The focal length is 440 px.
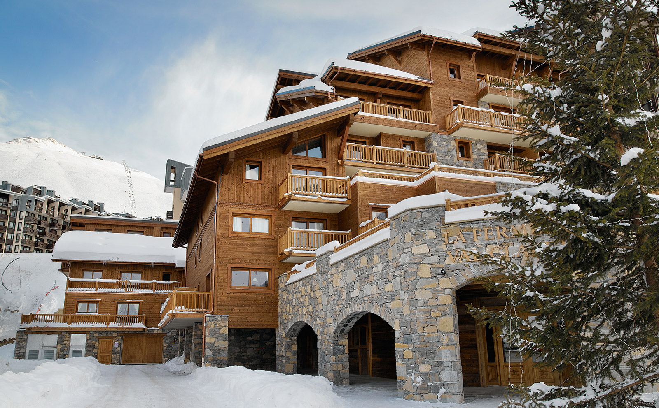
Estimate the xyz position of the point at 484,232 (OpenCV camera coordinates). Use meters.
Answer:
(3.22, 0.59, 9.21)

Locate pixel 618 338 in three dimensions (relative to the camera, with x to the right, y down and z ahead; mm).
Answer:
(3250, 1510, 4988)

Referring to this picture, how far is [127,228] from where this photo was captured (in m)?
38.3

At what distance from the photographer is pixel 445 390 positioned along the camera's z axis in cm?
882

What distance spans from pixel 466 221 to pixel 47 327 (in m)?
30.2

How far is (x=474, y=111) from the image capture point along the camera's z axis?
22469 mm

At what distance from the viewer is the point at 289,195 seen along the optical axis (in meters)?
17.6

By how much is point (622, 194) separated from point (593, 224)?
40 cm

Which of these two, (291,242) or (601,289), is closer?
(601,289)

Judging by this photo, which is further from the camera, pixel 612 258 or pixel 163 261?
pixel 163 261

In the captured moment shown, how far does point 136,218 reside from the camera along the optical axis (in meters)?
39.8

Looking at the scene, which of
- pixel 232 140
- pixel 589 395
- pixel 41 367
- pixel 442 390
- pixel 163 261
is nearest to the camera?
pixel 589 395

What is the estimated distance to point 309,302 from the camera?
49.0 ft

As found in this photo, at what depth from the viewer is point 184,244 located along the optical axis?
116 ft

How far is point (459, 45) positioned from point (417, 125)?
213 inches

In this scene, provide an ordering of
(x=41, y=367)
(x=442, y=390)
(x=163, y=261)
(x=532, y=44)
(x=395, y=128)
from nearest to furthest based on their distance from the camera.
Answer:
1. (x=532, y=44)
2. (x=442, y=390)
3. (x=41, y=367)
4. (x=395, y=128)
5. (x=163, y=261)

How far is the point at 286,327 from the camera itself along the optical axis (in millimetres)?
16797

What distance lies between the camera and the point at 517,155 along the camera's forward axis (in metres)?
24.6

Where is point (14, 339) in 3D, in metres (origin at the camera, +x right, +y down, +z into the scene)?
(-25.88, 11.19, 36.50)

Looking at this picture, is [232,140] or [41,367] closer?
[41,367]

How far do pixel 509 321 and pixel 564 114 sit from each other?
278 cm

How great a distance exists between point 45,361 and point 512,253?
27737 mm

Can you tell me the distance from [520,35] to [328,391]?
25.0 feet
